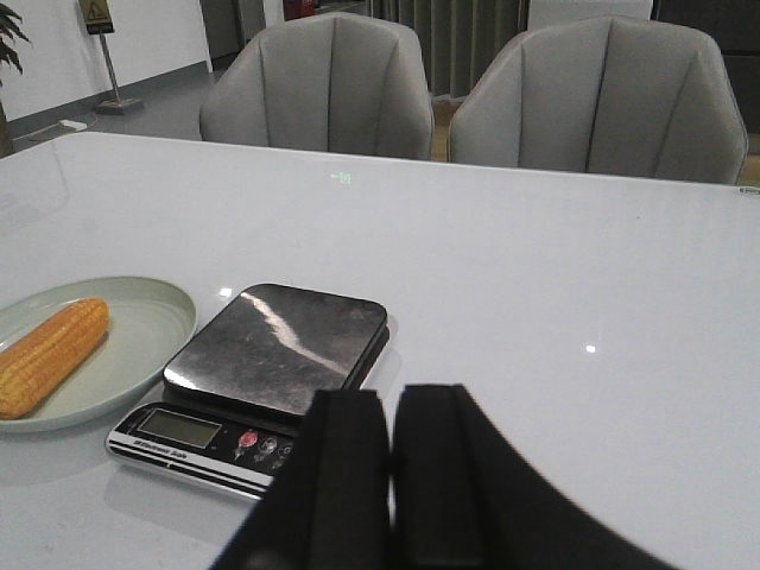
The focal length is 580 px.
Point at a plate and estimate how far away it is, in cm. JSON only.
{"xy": [147, 337], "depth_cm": 51.7}
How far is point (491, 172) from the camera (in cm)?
84.9
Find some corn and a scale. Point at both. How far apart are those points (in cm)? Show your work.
Corn: pixel (50, 353), depth ≈ 45.1 cm
Scale: pixel (267, 355), depth ≈ 43.8 cm
Offset across the image ≈ 16.8 cm
Depth offset = 45.1 - 43.8 = 1.3 cm
Distance = sqrt(offset across the image^2 + depth offset^2) = sqrt(16.8^2 + 1.3^2) = 16.9 cm
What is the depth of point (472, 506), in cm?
8.1
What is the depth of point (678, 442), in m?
0.403
